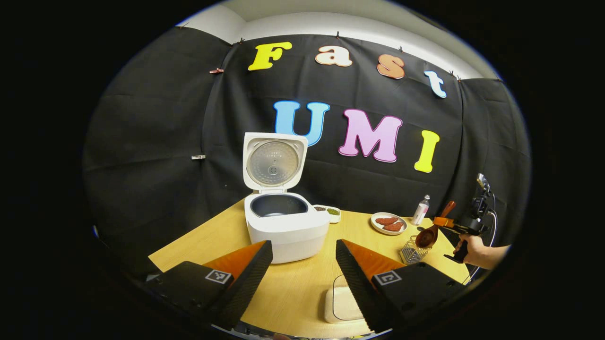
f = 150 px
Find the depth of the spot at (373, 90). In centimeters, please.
70.6 cm
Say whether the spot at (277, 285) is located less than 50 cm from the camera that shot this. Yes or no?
yes
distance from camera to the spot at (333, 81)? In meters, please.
0.738 m
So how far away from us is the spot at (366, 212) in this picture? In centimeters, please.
87.5 cm
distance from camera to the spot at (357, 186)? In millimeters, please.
858 mm
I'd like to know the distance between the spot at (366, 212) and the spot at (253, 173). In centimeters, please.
72.7 cm
